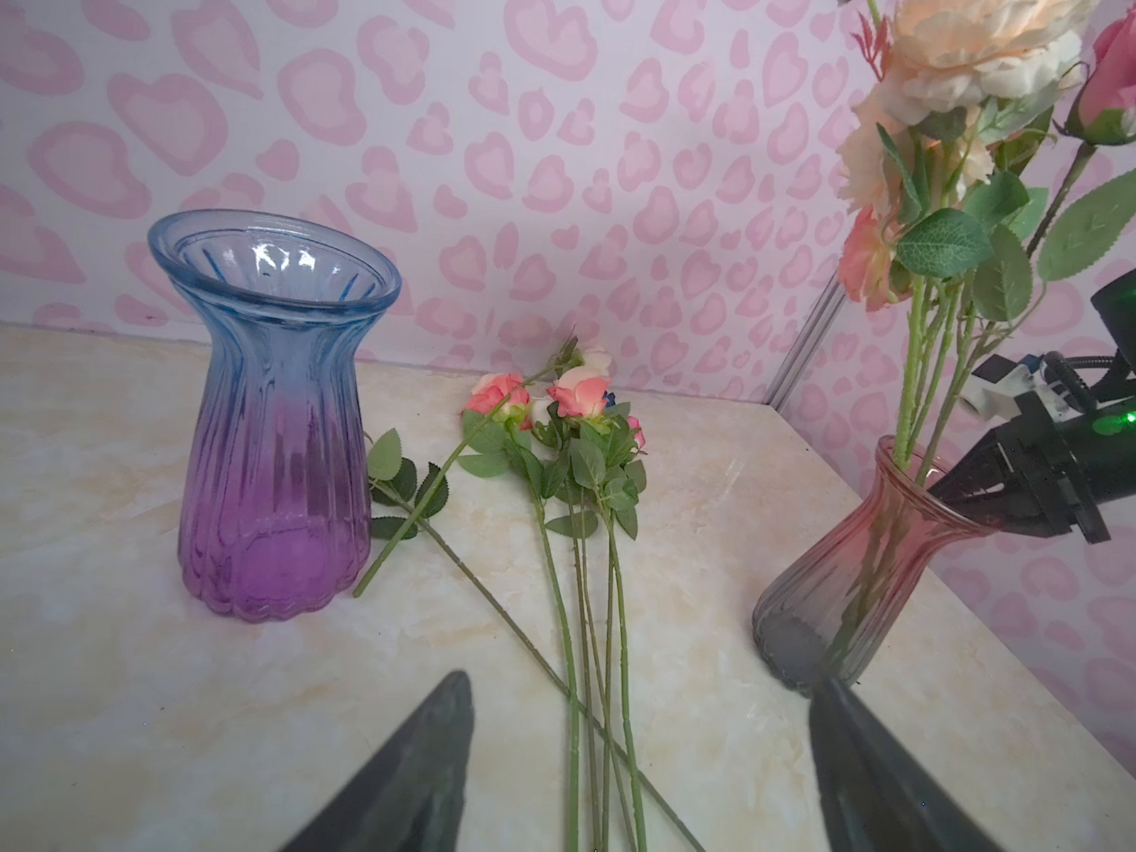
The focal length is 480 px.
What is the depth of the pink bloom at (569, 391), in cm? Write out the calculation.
Physical size ≈ 6.5 cm
Opposite edges: (549, 390), (605, 393)
Size in the image = √((605 − 549)² + (393 − 390)²) = 56 px
Distance = focal length × physical size ÷ size in the image = 480 × 6.5 ÷ 56 = 55.7 cm
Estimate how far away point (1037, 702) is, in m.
0.557
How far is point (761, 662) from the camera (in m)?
0.444
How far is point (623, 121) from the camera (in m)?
0.576
